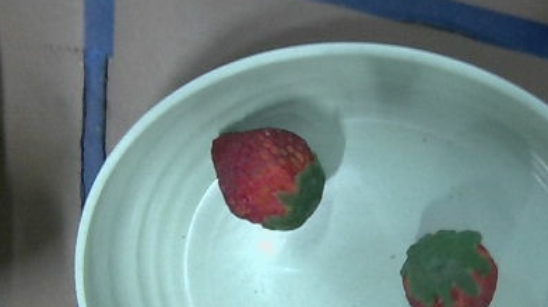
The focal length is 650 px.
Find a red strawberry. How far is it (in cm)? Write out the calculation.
Location: (269, 173)
Edges: (219, 186), (323, 173)
Size in pixels = √((323 - 219)² + (186 - 173)²) = 105 px
Physical size ≈ 3.2 cm
Depth = focal length × physical size / size in pixels = 650 × 3.2 / 105 = 19.8 cm
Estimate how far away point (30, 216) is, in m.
0.25
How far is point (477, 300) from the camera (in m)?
0.22
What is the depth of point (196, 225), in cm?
23.1
